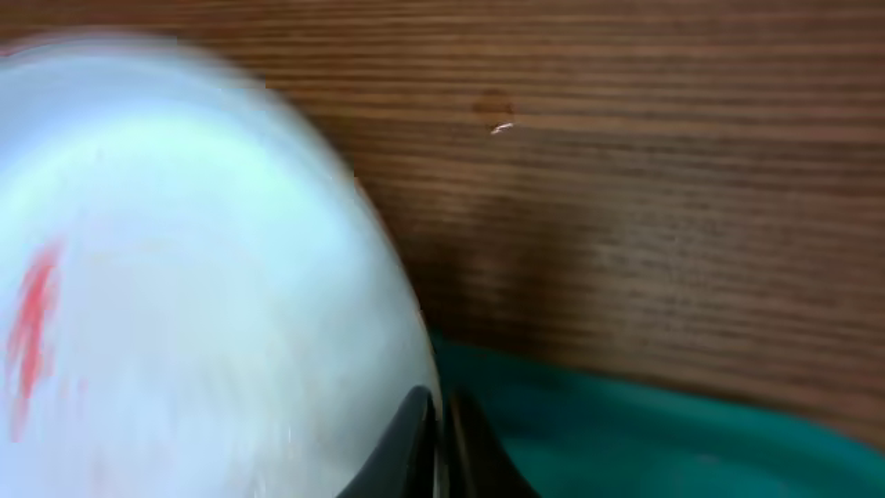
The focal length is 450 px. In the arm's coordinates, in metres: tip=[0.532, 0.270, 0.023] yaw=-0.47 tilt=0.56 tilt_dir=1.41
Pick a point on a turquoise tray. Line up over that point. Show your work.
Turquoise tray: pixel (603, 436)
Going straight down, the gripper lands at: (455, 389)
Gap right in the image ≈ 0.036 m
Gap up in the image ≈ -0.010 m
Image right, in the arm's axes = (cos(yaw), sin(yaw)) = (cos(-0.47), sin(-0.47)) = (0.892, -0.453)
Image up, in the arm's axes = (-sin(yaw), cos(yaw)) = (0.453, 0.892)
Move = gap right × image right + gap up × image up = 0.036 × (0.892, -0.453) + (-0.010) × (0.453, 0.892) = (0.028, -0.025) m
New position = tip + move = (0.532, 0.270) + (0.028, -0.025) = (0.560, 0.245) m
Distance to move = √(0.028² + (-0.025)²) = 0.038 m
Lined up already (within 0.02 m)? 0.038 ≥ 0.02, so no
